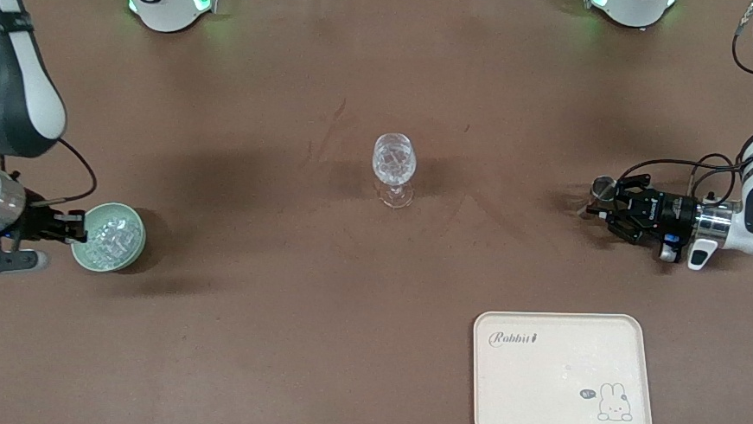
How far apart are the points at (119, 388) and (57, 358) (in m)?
0.135
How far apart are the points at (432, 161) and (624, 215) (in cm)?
38.2
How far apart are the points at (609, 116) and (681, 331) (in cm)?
45.1
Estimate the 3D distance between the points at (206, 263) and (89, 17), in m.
0.680
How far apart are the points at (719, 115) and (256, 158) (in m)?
0.972
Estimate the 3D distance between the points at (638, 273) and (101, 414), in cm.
101.3
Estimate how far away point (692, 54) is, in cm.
124.6
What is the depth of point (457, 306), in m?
1.065
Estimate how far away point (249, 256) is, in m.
1.110
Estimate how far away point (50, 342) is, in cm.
105.5
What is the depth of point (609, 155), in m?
1.165
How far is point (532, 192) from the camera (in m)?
1.139
